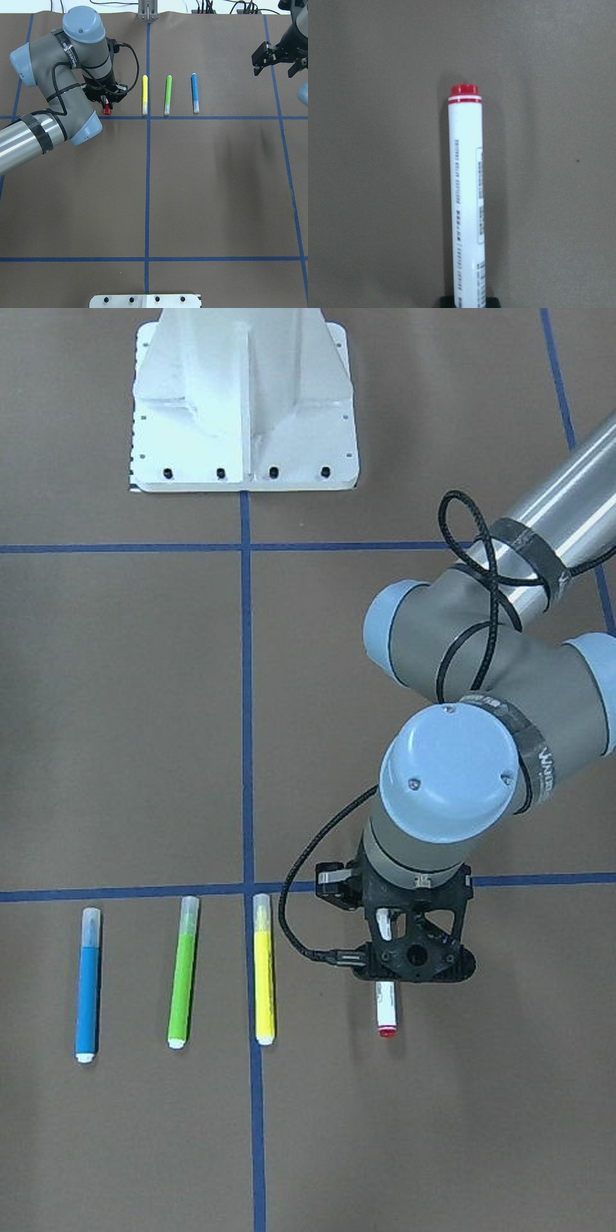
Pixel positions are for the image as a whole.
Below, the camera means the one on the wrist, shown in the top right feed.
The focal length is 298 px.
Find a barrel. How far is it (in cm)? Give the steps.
Pixel: (466, 193)
Endpoints: (451, 196), (483, 195)
Span in pixels = sqrt((483 - 451)^2 + (196 - 195)^2) = 32 px
Physical span: about 1.5 cm
Depth = focal length * physical span / span in pixels = 298 * 1.5 / 32 = 14.0 cm
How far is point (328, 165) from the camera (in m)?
0.15
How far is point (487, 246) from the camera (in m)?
0.15
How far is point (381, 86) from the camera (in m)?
0.15
